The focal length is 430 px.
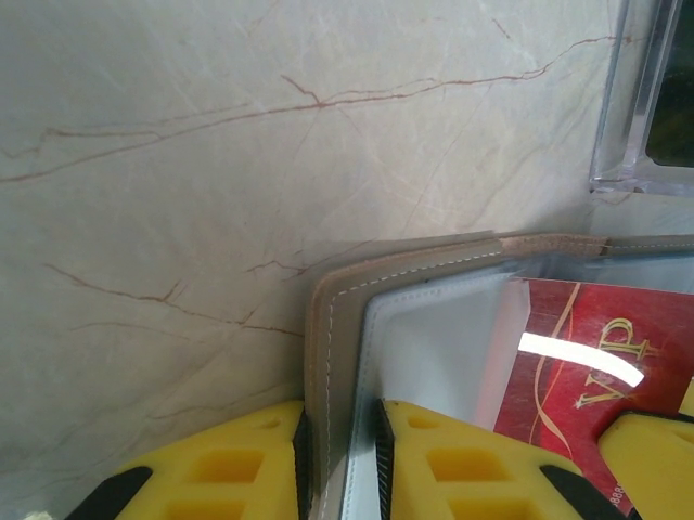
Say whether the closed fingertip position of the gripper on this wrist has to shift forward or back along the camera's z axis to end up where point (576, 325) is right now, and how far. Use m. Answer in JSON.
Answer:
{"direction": "forward", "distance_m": 0.019}

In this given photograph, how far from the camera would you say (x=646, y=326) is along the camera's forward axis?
11.1 cm

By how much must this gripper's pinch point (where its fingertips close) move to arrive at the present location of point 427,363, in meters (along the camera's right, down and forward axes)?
(0.019, -0.011, 0.006)

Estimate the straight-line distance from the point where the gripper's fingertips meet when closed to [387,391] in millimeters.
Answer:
12

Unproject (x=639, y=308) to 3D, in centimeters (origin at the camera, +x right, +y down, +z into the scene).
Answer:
(7.7, 1.2, 10.9)

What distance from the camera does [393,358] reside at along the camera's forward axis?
0.090 meters

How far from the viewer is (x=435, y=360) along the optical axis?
0.100 metres

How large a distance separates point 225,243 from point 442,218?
0.050 m

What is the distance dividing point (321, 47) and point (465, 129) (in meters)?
0.038

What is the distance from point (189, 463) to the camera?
0.065 m

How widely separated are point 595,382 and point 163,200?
0.395 feet

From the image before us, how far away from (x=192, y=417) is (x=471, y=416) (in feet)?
0.250

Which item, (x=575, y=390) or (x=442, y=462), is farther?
(x=575, y=390)

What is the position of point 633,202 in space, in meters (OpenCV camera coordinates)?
(0.104, -0.021, 0.149)

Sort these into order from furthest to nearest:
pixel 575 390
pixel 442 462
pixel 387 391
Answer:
pixel 575 390 → pixel 387 391 → pixel 442 462

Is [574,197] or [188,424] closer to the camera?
[188,424]

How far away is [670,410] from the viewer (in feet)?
0.399

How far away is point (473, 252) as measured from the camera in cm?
10.3

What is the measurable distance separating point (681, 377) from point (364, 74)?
12.0 centimetres

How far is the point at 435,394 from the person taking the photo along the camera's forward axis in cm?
10.4

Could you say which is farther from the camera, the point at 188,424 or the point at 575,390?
the point at 575,390

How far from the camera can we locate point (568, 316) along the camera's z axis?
0.364 ft

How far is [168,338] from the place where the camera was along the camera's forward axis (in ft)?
0.225

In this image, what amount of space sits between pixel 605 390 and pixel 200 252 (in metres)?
0.116

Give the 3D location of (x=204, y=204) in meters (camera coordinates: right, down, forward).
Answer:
(-0.021, -0.009, 0.064)

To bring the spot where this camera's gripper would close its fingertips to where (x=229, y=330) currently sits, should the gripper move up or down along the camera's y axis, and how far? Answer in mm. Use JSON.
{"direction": "up", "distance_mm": 23}

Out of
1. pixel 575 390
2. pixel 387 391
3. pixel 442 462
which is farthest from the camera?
pixel 575 390
